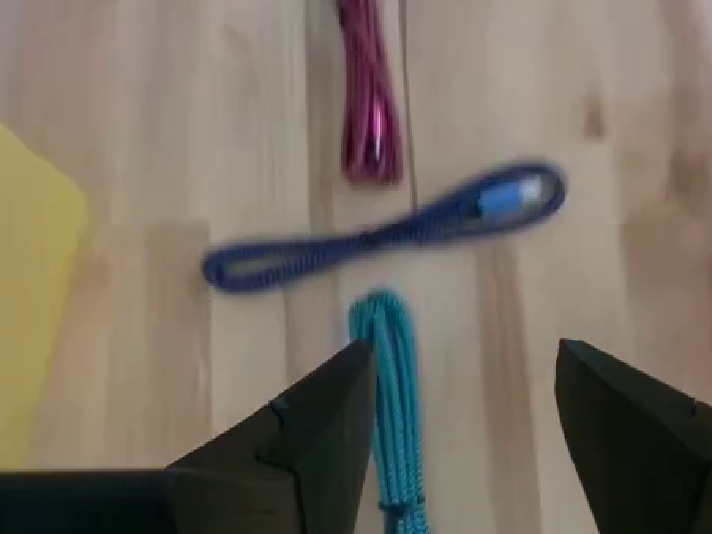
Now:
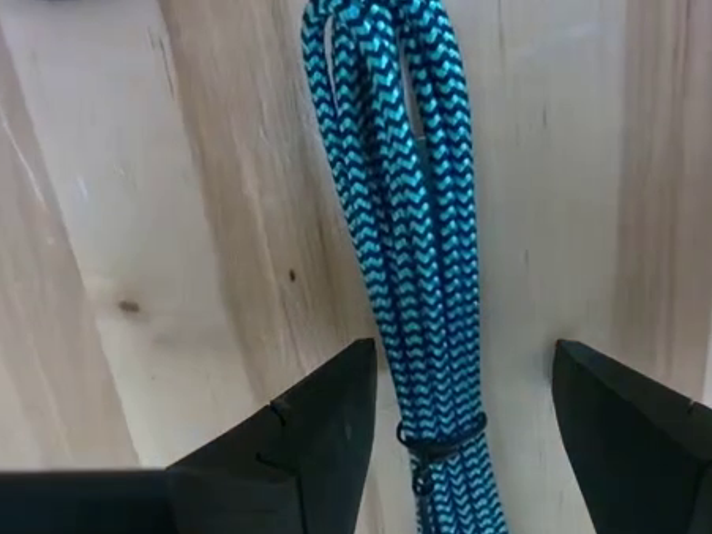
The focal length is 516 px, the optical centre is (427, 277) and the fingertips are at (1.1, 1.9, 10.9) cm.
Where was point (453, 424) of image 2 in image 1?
[408, 494]
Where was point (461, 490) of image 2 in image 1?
out of view
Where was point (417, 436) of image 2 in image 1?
[388, 503]
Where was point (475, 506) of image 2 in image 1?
out of view
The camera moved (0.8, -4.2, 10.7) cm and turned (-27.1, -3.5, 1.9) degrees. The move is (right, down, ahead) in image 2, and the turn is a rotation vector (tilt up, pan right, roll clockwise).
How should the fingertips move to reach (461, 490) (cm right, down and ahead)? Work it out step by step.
In image 1: out of view, so can't triangulate
Depth ≈ 11.1 cm
Right of the camera = (x - centre x) · depth / focal length = (461 - 427) · 11.1 / 516 = 0.7 cm
Down from the camera = (y - centre y) · depth / focal length = (490 - 277) · 11.1 / 516 = 4.6 cm
From the fingertips = (right, down, depth) - fingertips = (0.7, 4.6, 11.1) - (1.1, 1.9, 10.9) = (-0.4, 2.7, 0.2) cm
Is that point where the fingertips would close? no
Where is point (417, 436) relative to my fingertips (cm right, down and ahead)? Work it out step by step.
In image 1: (388, 503)
Lens distortion: small
Corrected for the turn = (388, 503) rotated by (27.1, 3.5, -1.9) degrees = (425, 246)
Disparity in y = 246 - 436 = -190 px
Pixels from centre = 246 - 277 = -31 px
Depth = (focal length · move down - pixels from centre · move ahead) / disparity = (516 · (-4.2) - (-31) · 10.7) / (-190) = (-2167.2 - (-331.7)) / (-190) = -1835.5 / (-190) = 9.7 cm
Right of the camera = (x - centre x) · depth / focal length = (417 - 427) · 9.7 / 516 = -0.2 cm
Down from the camera = (y - centre y) · depth / focal length = (436 - 277) · 9.7 / 516 = 3.0 cm
From the fingertips = (right, down, depth) - fingertips = (-0.2, 3.0, 9.7) - (1.1, 1.9, 10.9) = (-1.3, 1.1, -1.2) cm
Is that point where the fingertips would close? yes
